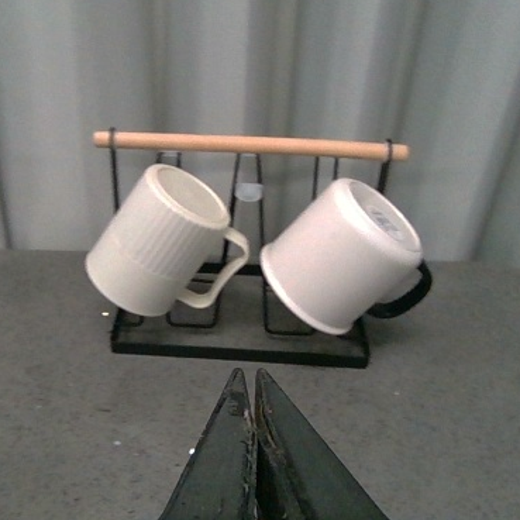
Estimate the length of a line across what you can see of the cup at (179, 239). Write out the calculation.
True size ≈ 12.2 cm
Opposite edges: (129, 312), (213, 191)
Size in pixels = √((213 − 129)² + (312 − 191)²) = 147 px
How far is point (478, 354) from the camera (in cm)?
50.1
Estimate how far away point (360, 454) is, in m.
0.408
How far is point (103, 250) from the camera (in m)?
0.450
